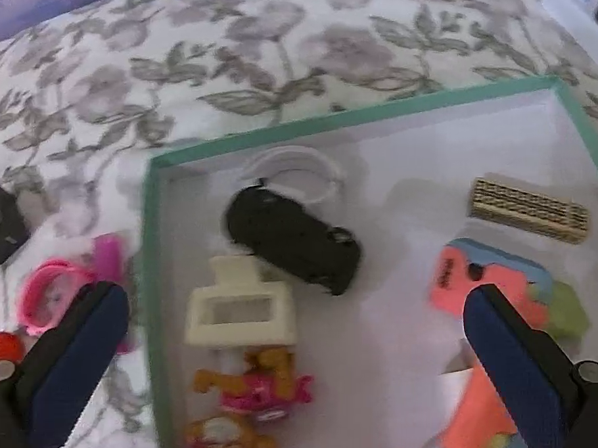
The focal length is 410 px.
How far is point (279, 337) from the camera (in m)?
0.180
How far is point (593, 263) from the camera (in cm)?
19.8
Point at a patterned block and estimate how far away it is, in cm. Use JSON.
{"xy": [529, 213], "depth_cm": 20.8}
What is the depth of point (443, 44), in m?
0.303
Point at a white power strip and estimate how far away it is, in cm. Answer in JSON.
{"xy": [581, 12], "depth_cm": 27.5}
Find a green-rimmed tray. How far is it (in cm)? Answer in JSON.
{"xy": [154, 295], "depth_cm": 21.0}
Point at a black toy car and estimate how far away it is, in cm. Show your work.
Position in the image: (296, 239)
Edge pixels: (230, 200), (355, 275)
Size in pixels = √((355 − 230)² + (275 − 200)²) = 146 px
Physical size ≈ 7.5 cm
Depth = focal length × physical size / size in pixels = 410 × 7.5 / 146 = 21.1 cm
